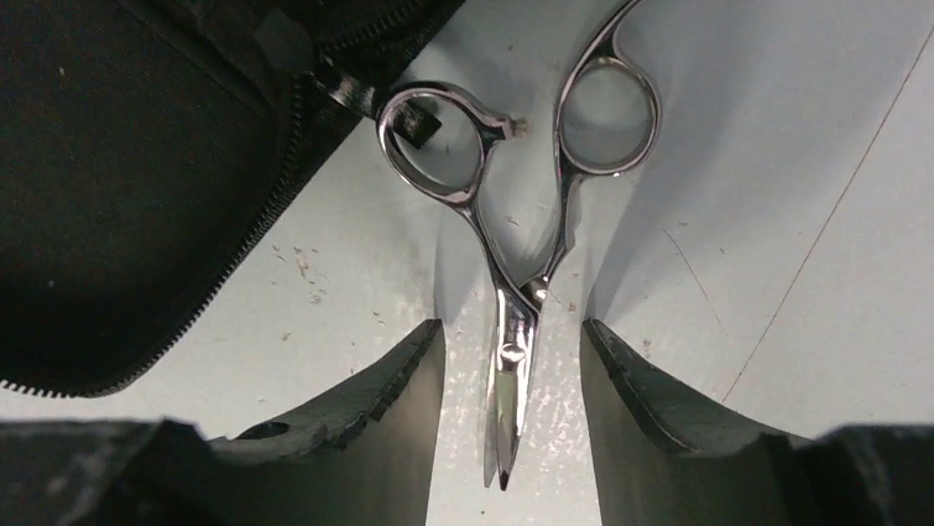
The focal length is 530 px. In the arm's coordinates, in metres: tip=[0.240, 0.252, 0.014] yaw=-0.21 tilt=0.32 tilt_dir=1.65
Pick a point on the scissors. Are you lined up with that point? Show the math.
Scissors: pixel (514, 292)
Going straight down, the gripper lands at: (512, 327)
Error right in the image ≈ 0.000 m
Error up in the image ≈ 0.012 m
Image right, in the arm's axes = (cos(yaw), sin(yaw)) = (cos(-0.21), sin(-0.21)) = (0.978, -0.208)
Image up, in the arm's axes = (-sin(yaw), cos(yaw)) = (0.208, 0.978)
Move = error right × image right + error up × image up = 0.000 × (0.978, -0.208) + 0.012 × (0.208, 0.978) = (0.002, 0.012) m
Target = tip + move = (0.240, 0.252) + (0.002, 0.012) = (0.242, 0.264) m
Distance to move = √(0.002² + 0.012²) = 0.012 m
Lined up (within 0.02 m)? 0.012 < 0.02, so yes
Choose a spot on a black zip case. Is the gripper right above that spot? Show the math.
Black zip case: pixel (134, 156)
Going straight down, the gripper lands at: (512, 327)
Error right in the image ≈ -0.075 m
Error up in the image ≈ 0.057 m
Image right, in the arm's axes = (cos(yaw), sin(yaw)) = (cos(-0.21), sin(-0.21)) = (0.978, -0.208)
Image up, in the arm's axes = (-sin(yaw), cos(yaw)) = (0.208, 0.978)
Move = error right × image right + error up × image up = -0.075 × (0.978, -0.208) + 0.057 × (0.208, 0.978) = (-0.061, 0.071) m
Target = tip + move = (0.240, 0.252) + (-0.061, 0.071) = (0.179, 0.323) m
Distance to move = √((-0.061)² + 0.071²) = 0.094 m
Lined up (within 0.02 m)? 0.094 ≥ 0.02, so no
